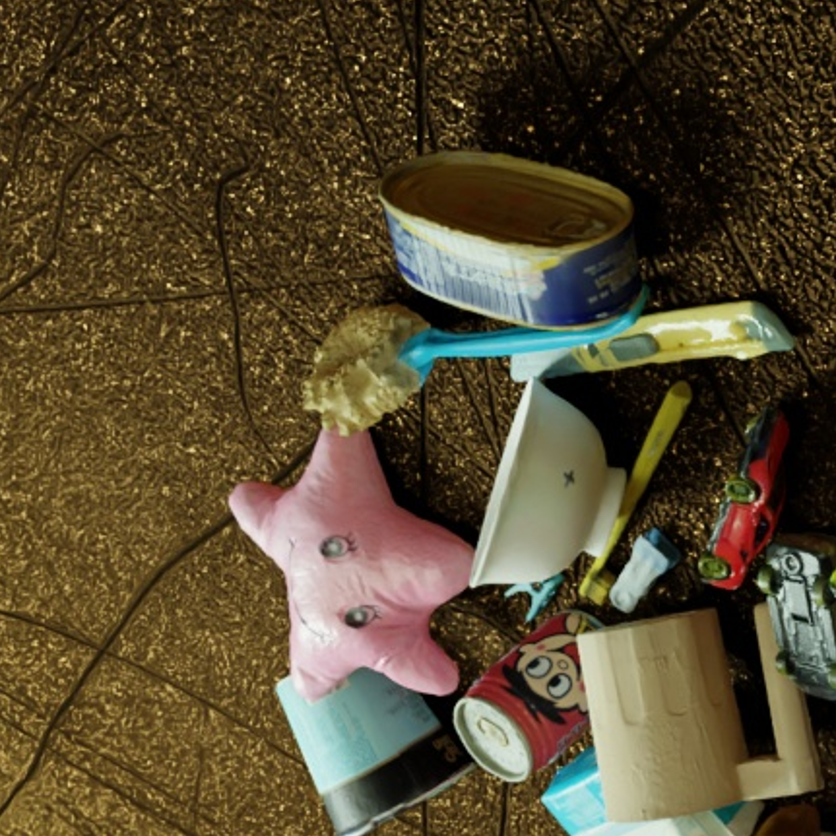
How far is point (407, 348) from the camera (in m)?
0.940
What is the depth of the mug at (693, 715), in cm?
96.4
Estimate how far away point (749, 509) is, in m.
0.868
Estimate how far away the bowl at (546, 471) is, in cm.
95.9
